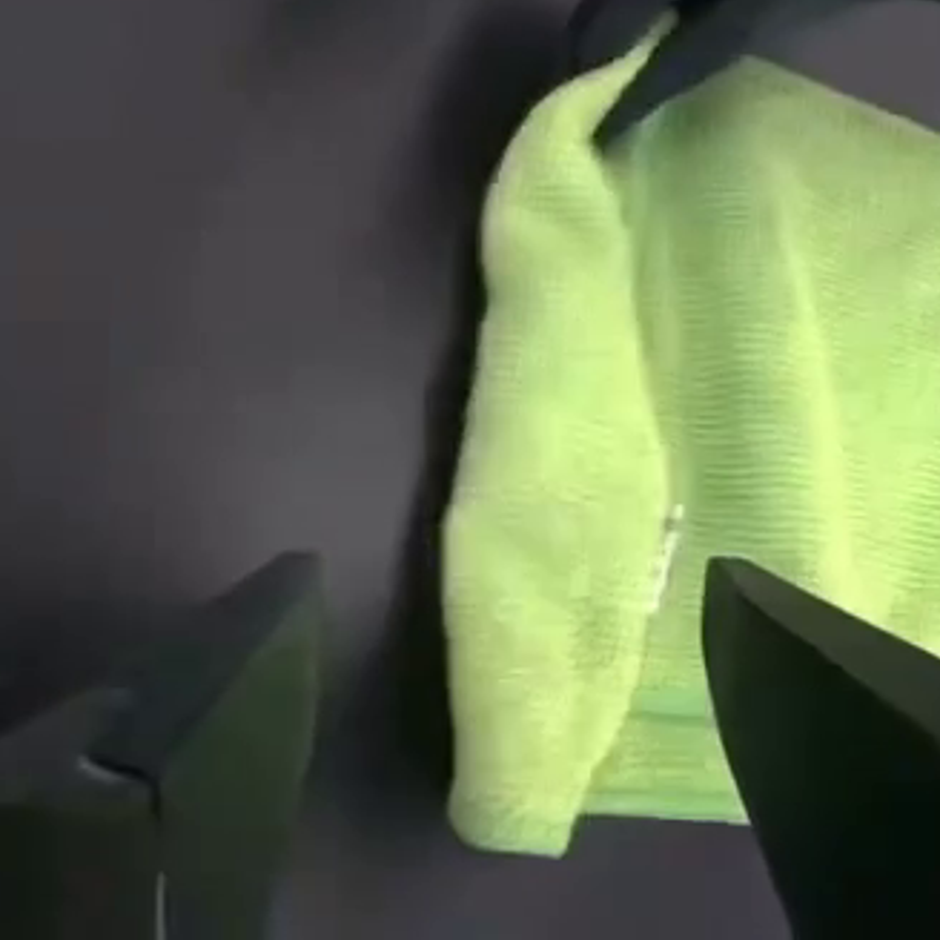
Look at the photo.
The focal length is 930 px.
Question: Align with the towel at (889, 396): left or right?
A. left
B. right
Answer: B.

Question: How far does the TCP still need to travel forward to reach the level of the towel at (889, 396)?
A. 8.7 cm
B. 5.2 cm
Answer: A.

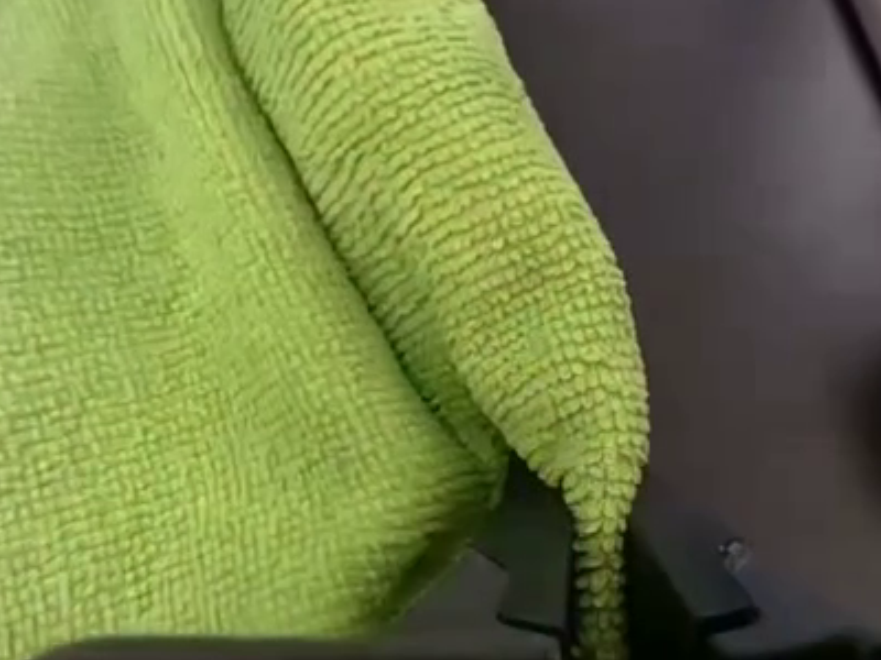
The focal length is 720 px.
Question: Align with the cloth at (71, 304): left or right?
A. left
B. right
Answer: A.

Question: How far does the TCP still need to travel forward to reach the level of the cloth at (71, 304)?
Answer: 0.7 cm

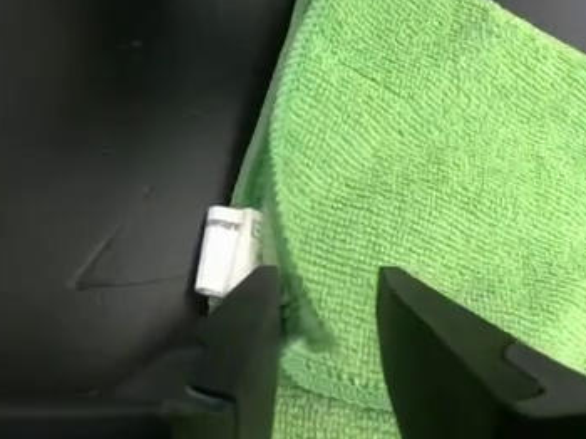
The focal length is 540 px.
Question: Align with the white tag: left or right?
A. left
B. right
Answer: A.

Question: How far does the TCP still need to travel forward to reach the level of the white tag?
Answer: 1.7 cm

